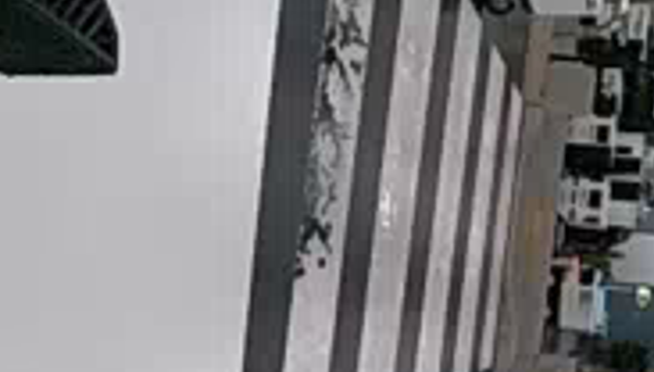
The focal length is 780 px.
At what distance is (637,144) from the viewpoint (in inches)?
366.89

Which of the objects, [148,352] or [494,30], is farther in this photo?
[494,30]

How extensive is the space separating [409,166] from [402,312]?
70.1 centimetres

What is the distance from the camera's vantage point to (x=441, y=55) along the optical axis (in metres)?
3.94

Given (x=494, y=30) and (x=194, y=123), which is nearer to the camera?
(x=194, y=123)

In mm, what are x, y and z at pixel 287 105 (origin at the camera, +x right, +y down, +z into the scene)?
(-110, -237, 2420)

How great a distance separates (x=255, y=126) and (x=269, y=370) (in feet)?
6.16

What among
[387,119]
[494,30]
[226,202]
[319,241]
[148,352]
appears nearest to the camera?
[148,352]

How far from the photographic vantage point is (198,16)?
1.852ft

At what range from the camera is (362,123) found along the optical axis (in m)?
3.01

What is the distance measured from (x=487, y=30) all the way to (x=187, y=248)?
458.3 centimetres

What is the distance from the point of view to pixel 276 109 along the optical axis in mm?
2353

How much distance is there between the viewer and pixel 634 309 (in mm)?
11793

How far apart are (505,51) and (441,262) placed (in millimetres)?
1972

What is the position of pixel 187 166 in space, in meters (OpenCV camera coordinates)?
(-0.095, -0.012, 0.561)

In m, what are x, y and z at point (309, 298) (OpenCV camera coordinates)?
(-0.055, 0.388, 2.651)

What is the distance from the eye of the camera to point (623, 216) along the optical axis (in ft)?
30.24

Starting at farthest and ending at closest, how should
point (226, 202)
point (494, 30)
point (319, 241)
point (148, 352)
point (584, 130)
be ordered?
point (584, 130) > point (494, 30) > point (319, 241) > point (226, 202) > point (148, 352)

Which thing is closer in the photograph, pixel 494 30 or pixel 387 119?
pixel 387 119

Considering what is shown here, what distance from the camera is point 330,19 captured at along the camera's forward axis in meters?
2.65

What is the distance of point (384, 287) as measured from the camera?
3.42 metres

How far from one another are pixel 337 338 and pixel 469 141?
2.16 m

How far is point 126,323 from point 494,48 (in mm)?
4943
